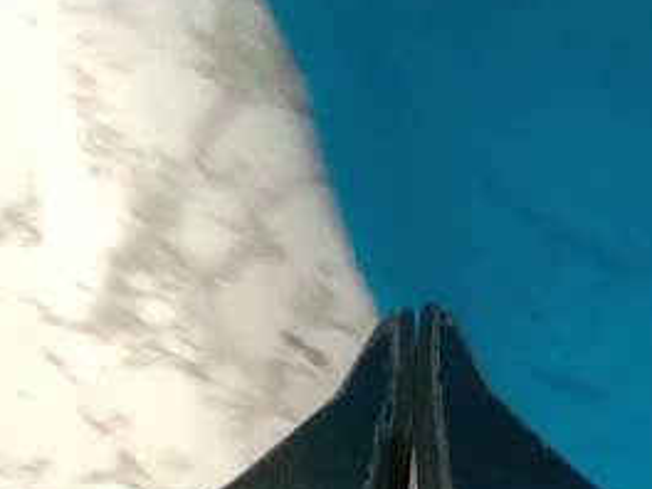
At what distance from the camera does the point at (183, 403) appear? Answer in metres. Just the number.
0.242

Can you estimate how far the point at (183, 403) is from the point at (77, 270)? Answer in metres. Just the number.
0.043

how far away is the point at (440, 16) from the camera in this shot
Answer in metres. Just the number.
0.205

